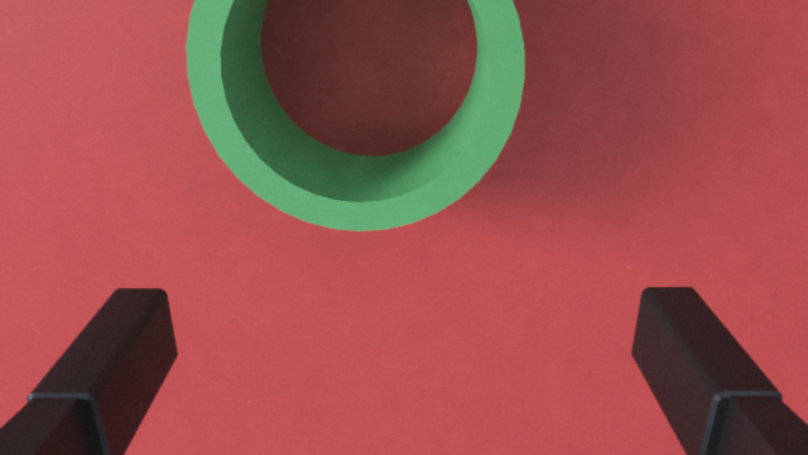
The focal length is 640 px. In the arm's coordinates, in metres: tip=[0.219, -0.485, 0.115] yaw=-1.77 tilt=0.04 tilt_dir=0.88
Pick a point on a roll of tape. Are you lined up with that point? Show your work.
Roll of tape: pixel (327, 171)
Where the gripper would land: (416, 117)
Error right in the picture ≈ -0.030 m
Error up in the picture ≈ -0.012 m
Picture right, in the arm's axes = (cos(yaw), sin(yaw)) = (cos(-1.77), sin(-1.77)) = (-0.198, -0.980)
Picture up, in the arm's axes = (-sin(yaw), cos(yaw)) = (0.980, -0.198)
Move = error right × picture right + error up × picture up = -0.030 × (-0.198, -0.980) + (-0.012) × (0.980, -0.198) = (-0.006, 0.032) m
Target = tip + move = (0.219, -0.485) + (-0.006, 0.032) = (0.213, -0.453) m
Distance to move = √((-0.006)² + 0.032²) = 0.033 m
Lined up (within 0.02 m)? 0.033 ≥ 0.02, so no
